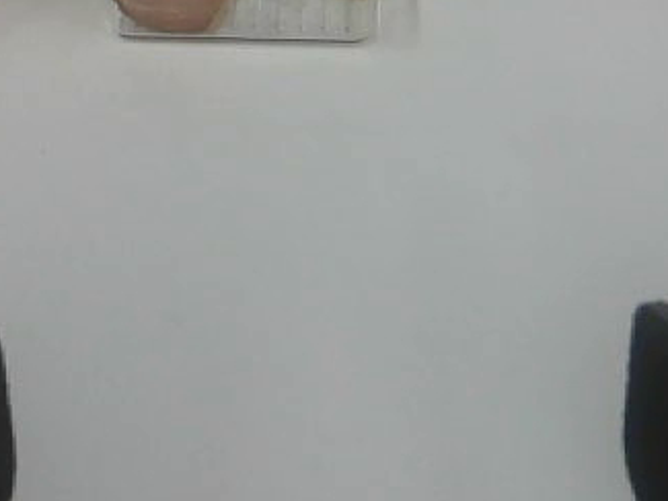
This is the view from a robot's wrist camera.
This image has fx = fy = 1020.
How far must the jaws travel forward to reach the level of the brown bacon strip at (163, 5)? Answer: around 349 millimetres
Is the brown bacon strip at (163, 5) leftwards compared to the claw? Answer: yep
